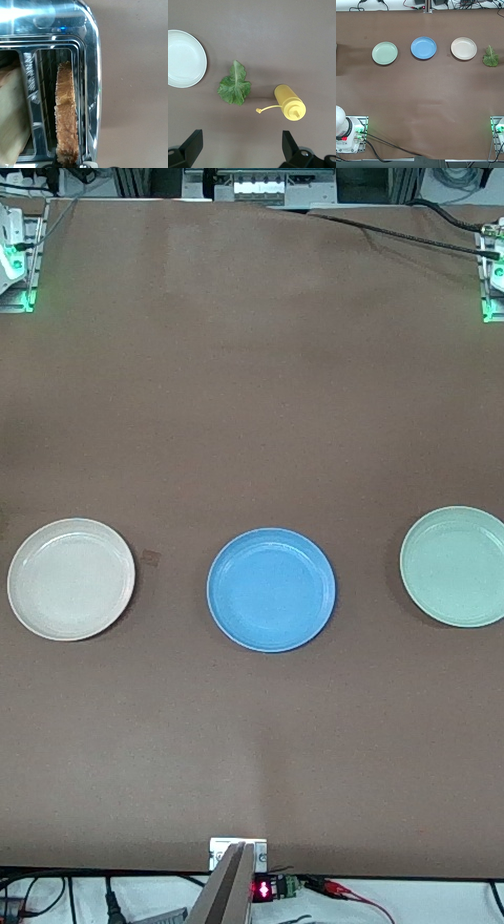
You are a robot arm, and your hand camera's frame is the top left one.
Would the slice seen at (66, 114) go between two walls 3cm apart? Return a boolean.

true

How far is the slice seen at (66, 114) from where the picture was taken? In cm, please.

12.5cm

